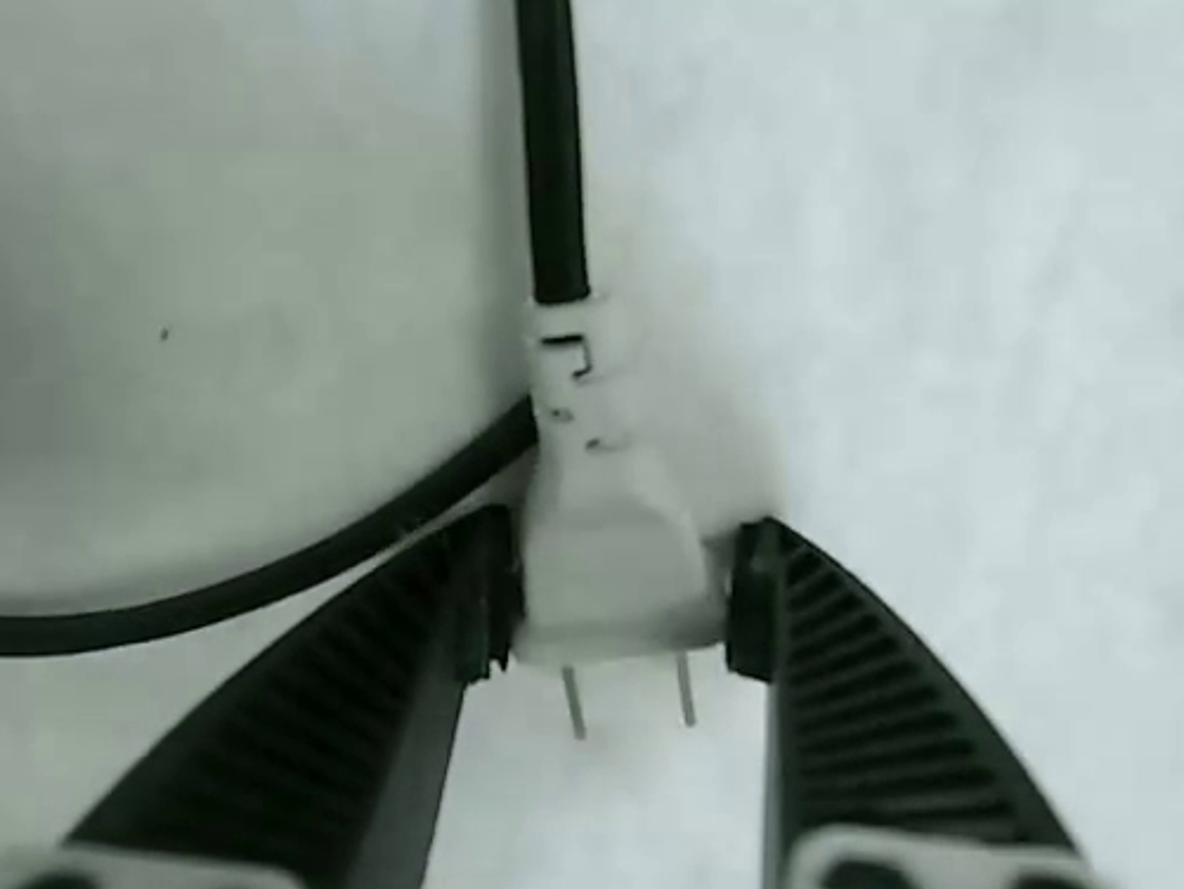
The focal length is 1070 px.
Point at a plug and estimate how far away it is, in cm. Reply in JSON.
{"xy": [615, 556], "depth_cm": 11.3}
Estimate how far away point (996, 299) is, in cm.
10.8
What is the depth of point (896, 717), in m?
0.095
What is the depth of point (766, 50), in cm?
9.9
